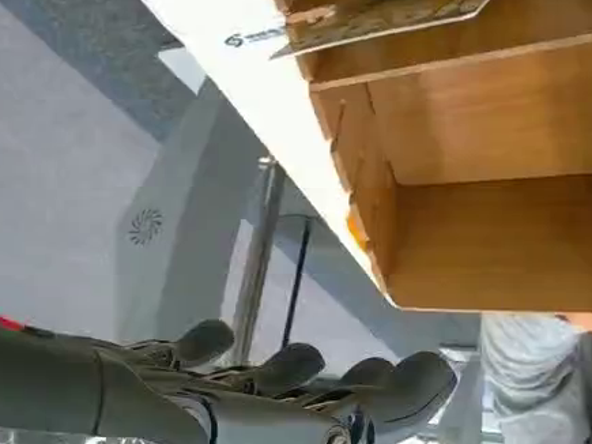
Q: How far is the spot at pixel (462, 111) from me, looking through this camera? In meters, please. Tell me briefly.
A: Approximately 0.26 m.
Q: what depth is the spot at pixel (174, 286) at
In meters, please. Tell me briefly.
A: 1.21 m from the camera.
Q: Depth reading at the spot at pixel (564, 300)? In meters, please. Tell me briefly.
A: Approximately 0.24 m.
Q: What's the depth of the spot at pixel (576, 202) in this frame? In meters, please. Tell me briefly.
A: About 0.26 m from the camera.
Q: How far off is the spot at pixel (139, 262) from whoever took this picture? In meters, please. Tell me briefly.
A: Roughly 1.25 m.
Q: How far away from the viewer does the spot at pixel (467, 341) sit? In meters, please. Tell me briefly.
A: The camera is 3.63 m from the spot at pixel (467, 341).
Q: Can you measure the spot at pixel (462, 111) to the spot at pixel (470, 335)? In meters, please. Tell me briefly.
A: Just about 3.45 m.
